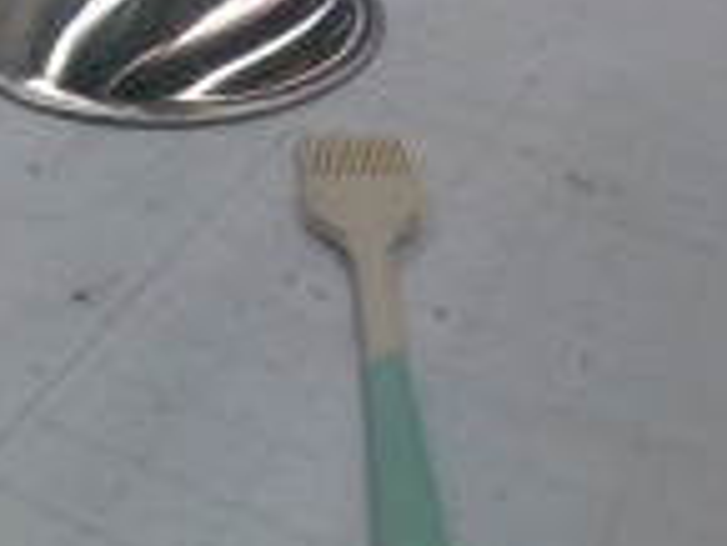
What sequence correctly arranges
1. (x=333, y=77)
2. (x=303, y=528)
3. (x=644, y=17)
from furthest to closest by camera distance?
(x=644, y=17)
(x=333, y=77)
(x=303, y=528)

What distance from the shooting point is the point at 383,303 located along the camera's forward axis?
27.1cm

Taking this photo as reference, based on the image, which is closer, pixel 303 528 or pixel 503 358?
pixel 303 528

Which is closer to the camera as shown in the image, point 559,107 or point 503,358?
point 503,358

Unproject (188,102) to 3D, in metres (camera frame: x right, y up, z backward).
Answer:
(-0.053, 0.051, -0.332)

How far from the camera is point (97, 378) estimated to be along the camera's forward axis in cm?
24.6

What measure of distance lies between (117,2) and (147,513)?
0.212 meters

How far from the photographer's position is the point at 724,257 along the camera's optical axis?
301 millimetres

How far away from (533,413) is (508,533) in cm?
3.6

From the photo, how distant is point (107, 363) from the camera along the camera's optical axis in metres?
0.250

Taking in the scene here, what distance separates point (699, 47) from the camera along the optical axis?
0.392m

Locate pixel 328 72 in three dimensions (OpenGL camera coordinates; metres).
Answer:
(-0.012, 0.063, -0.353)

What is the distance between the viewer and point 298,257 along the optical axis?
0.940 ft

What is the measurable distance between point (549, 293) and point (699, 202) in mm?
65

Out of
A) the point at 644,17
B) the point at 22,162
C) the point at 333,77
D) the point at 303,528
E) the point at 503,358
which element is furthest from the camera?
the point at 644,17

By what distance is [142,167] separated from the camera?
312 millimetres

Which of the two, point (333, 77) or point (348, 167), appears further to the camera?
point (333, 77)

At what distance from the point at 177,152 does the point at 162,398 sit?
99mm

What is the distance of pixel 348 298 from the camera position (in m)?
0.276

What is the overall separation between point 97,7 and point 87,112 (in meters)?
0.060

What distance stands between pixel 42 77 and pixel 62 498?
0.163 meters

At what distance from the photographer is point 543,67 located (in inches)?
14.72

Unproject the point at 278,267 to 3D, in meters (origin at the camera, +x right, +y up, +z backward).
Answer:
(-0.022, 0.001, -0.282)
